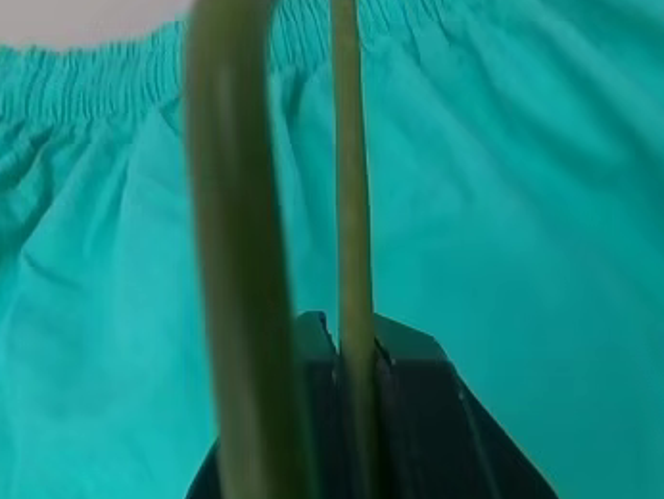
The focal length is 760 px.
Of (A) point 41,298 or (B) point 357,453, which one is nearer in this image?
(B) point 357,453

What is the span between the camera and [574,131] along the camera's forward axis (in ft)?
0.63

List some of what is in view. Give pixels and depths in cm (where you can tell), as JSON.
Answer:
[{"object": "shorts", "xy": [651, 221], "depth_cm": 17.6}, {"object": "wire hanger", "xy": [238, 221]}]

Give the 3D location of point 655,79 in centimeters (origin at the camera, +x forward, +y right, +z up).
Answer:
(19.0, 7.7, 4.1)

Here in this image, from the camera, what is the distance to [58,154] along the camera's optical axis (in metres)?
0.24

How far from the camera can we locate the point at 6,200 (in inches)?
8.97

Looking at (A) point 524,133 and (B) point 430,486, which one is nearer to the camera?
(B) point 430,486

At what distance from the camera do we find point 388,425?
2.82 inches

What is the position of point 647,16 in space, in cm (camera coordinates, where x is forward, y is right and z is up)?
(19.5, 7.7, 5.7)

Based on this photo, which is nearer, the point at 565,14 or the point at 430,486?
the point at 430,486

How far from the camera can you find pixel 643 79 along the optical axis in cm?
19.1

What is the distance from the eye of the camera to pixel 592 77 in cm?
19.5

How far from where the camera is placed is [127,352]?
191 mm

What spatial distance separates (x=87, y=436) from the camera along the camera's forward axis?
0.600ft

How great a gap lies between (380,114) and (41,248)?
4.28 inches

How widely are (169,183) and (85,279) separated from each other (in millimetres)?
38

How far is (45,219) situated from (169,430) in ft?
0.29

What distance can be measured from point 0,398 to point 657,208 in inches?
6.88
